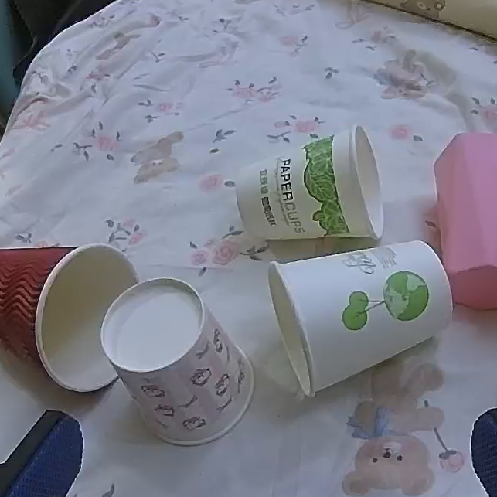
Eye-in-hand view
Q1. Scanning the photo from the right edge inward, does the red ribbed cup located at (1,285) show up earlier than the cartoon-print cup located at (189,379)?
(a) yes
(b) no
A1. (b) no

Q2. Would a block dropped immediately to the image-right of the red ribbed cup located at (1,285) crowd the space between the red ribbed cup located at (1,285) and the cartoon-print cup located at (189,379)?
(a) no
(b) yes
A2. (b) yes

